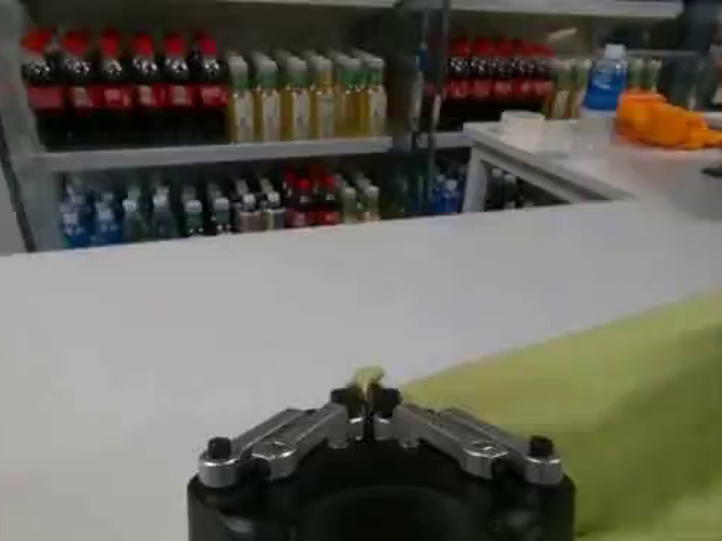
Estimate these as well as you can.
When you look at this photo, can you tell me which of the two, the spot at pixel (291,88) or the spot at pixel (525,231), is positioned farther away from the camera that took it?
The spot at pixel (291,88).

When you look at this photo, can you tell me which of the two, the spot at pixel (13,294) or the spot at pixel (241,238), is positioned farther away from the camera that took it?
The spot at pixel (241,238).

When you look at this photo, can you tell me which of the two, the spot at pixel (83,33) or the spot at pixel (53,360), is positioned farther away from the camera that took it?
The spot at pixel (83,33).

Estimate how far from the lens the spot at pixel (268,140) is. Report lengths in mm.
1246 millimetres.

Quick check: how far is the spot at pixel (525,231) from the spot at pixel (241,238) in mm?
355 millimetres.

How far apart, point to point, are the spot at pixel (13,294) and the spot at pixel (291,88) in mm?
942 millimetres.

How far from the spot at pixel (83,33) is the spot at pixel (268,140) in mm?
501 millimetres.

